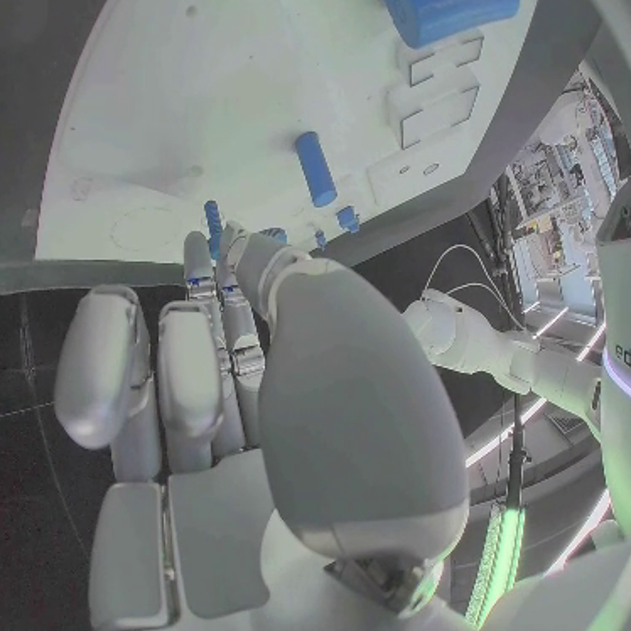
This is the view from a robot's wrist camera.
### what depth is the point at [405, 242] at
A rough figure will do. Tell me briefly.
That's 28 inches.

### Find the depth of the point at [176, 277]. A rough figure will do. Tell me briefly.
I'd estimate 11 inches.

### Which of the point at [348, 73] and the point at [280, 189] is at the front, depth-wise? Tell me briefly.
The point at [348, 73] sits closer.

### which one closer to camera, the point at [221, 186] or the point at [238, 127]? Tell me briefly.
The point at [238, 127] is in front.

### Is it more than 10 inches from the camera to the point at [377, 91]?
No.

### I'm wondering how far the point at [238, 127] is from the point at [348, 73]. A rough figure will do. Tell me briefly.
3 inches

